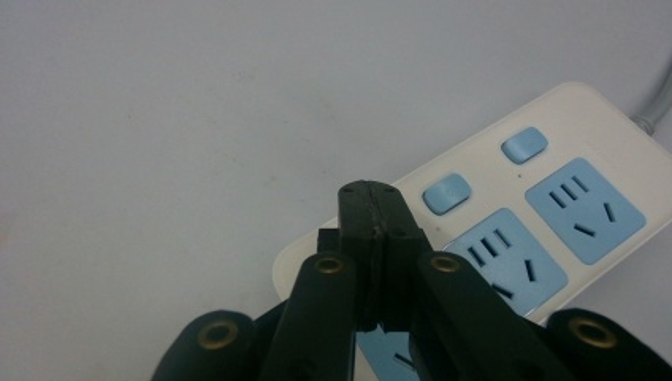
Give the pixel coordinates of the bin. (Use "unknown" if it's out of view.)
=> unknown
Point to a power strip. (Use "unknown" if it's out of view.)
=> (557,134)
